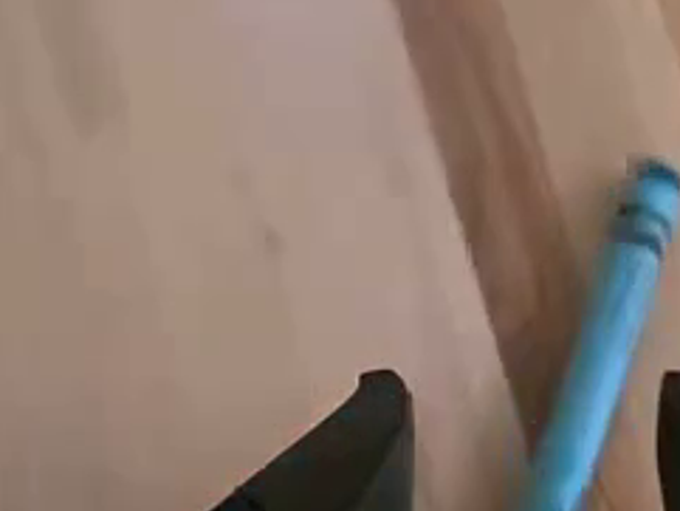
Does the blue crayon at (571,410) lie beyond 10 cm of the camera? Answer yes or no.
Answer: yes
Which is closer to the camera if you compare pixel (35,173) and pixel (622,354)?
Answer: pixel (622,354)
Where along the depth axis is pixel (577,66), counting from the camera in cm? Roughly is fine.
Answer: 15 cm
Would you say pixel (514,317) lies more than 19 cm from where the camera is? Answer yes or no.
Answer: no
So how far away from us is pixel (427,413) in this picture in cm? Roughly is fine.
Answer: 14 cm
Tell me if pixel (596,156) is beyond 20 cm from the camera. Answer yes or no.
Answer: no
